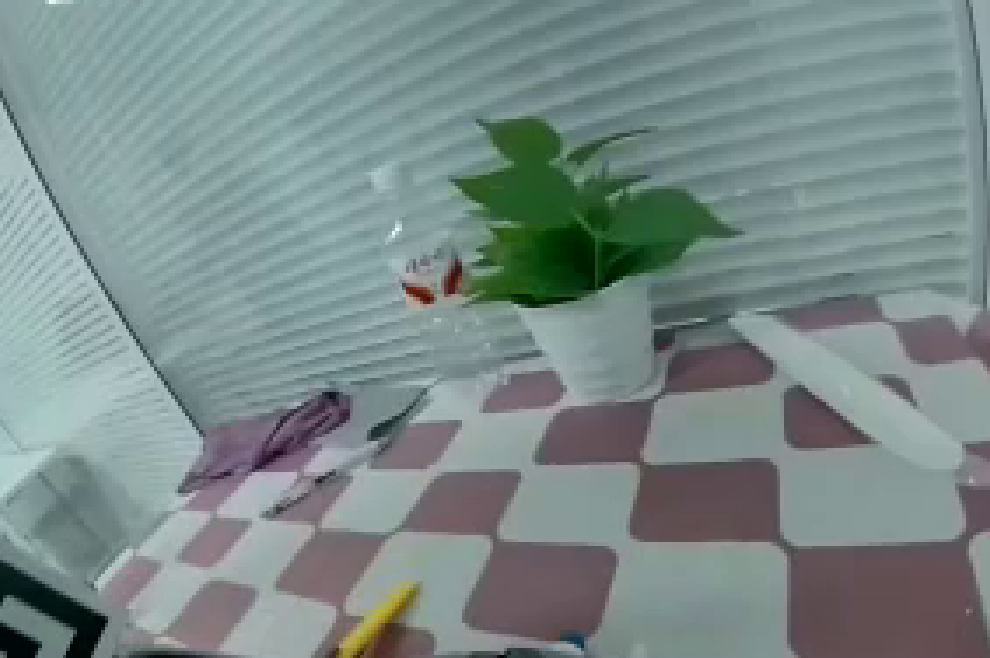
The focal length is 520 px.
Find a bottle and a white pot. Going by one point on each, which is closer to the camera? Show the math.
Bottle: pixel (428, 260), depth ≈ 43.4 cm
White pot: pixel (599, 344), depth ≈ 38.6 cm
Compare the depths: 38.6 < 43.4
Answer: white pot
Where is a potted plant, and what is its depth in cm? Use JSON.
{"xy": [582, 260], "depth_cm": 37.1}
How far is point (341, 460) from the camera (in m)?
0.51
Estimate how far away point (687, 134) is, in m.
0.41
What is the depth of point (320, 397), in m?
0.60
